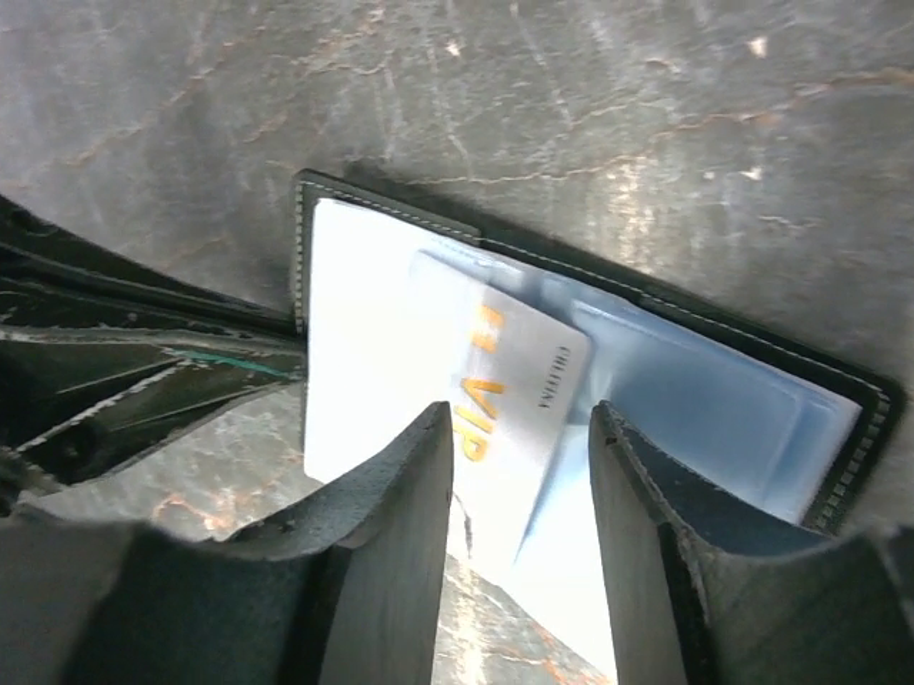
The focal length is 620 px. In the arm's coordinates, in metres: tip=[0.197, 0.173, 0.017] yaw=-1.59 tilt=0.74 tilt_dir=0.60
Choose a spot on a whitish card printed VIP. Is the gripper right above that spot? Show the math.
Whitish card printed VIP: pixel (513, 384)
Where the gripper would land: (538, 401)
Offset right in the image ≈ -0.007 m
Offset up in the image ≈ 0.003 m
Image right, in the arm's axes = (cos(yaw), sin(yaw)) = (cos(-1.59), sin(-1.59)) = (-0.019, -1.000)
Image up, in the arm's axes = (-sin(yaw), cos(yaw)) = (1.000, -0.019)
Move = offset right · image right + offset up · image up = -0.007 · (-0.019, -1.000) + 0.003 · (1.000, -0.019) = (0.003, 0.007) m
Target = tip + move = (0.197, 0.173) + (0.003, 0.007) = (0.200, 0.180) m
Distance to move = √(0.003² + 0.007²) = 0.008 m
Lined up (within 0.02 m)? 0.008 < 0.02, so yes
